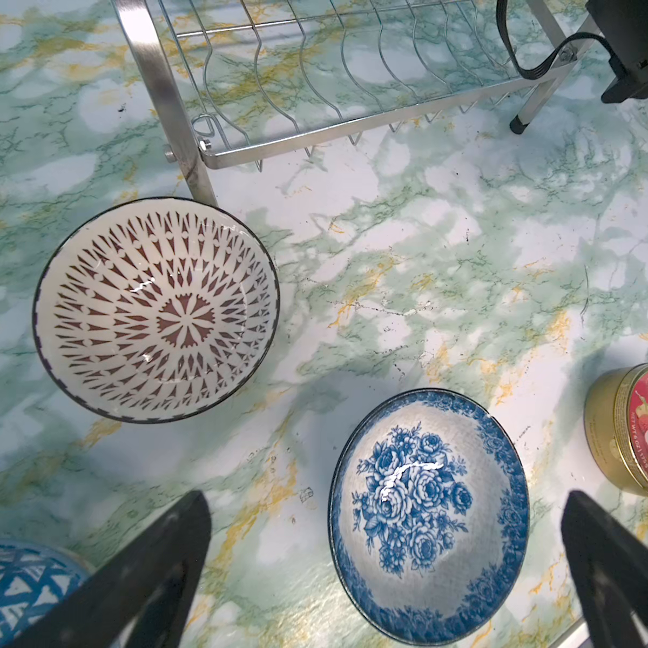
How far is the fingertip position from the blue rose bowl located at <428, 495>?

About 17.2 cm from the blue rose bowl located at <428, 495>.

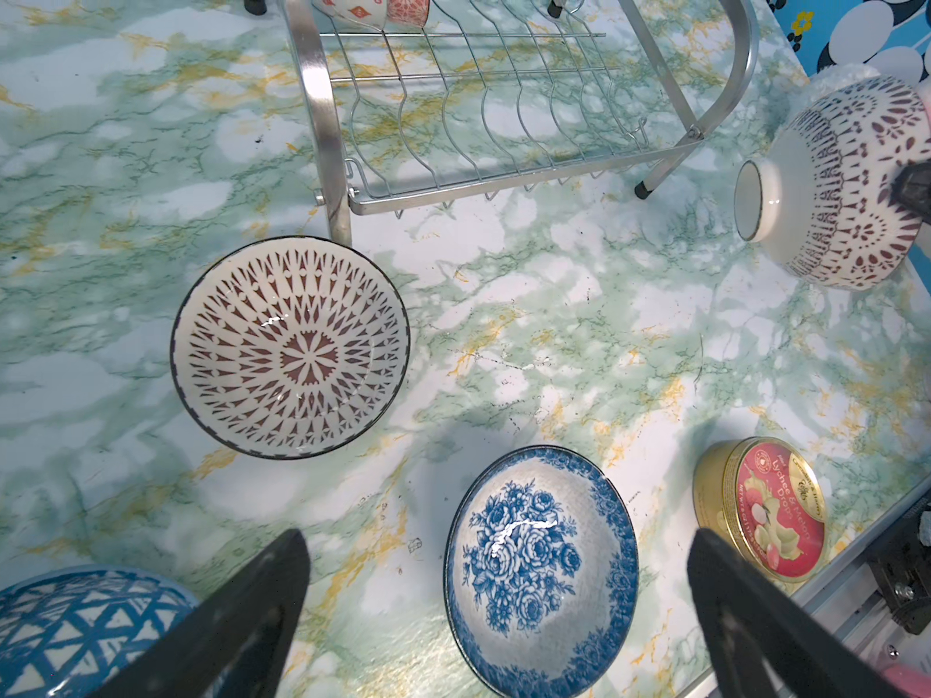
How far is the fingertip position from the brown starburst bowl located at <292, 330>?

About 20.6 cm from the brown starburst bowl located at <292, 330>.

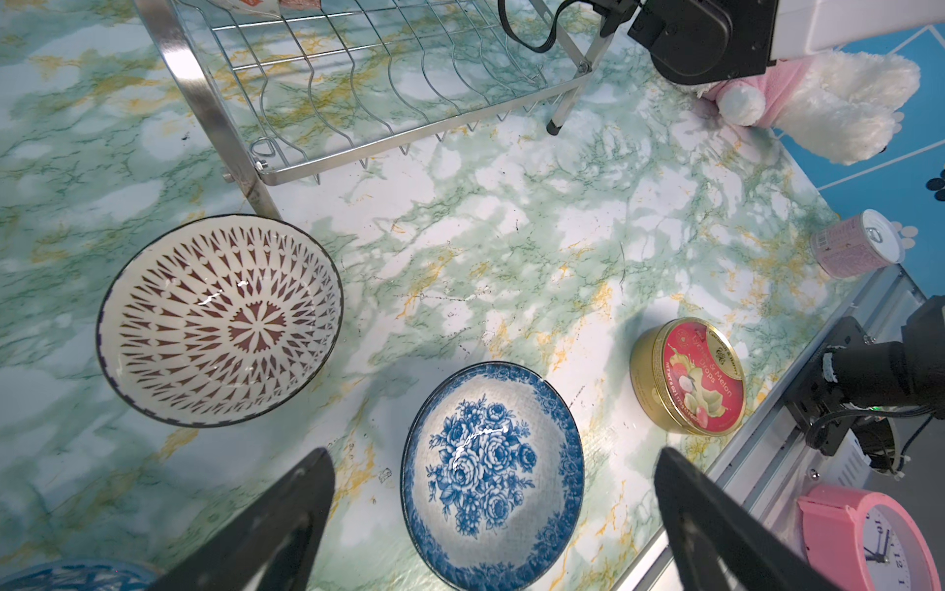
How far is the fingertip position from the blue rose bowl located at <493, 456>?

About 17.3 cm from the blue rose bowl located at <493, 456>.

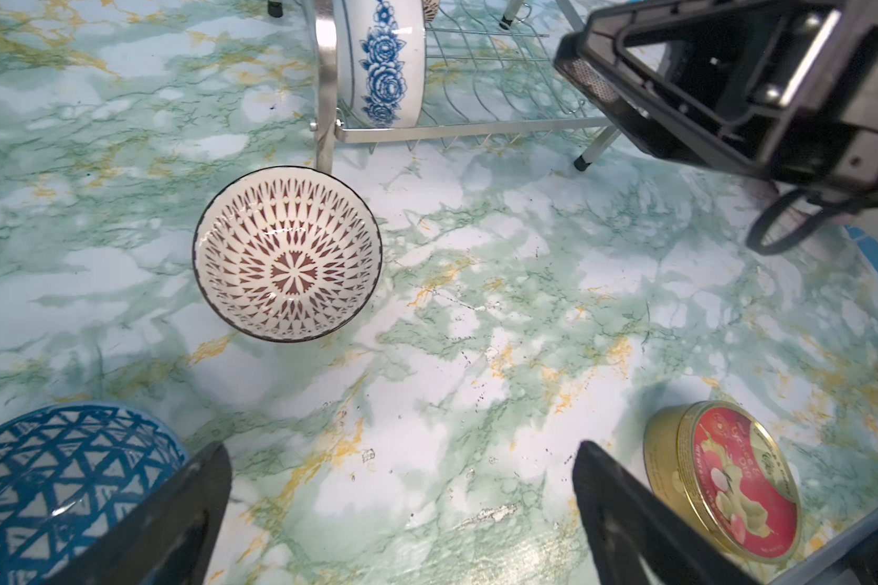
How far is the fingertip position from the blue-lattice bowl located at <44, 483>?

About 20.6 cm from the blue-lattice bowl located at <44, 483>.

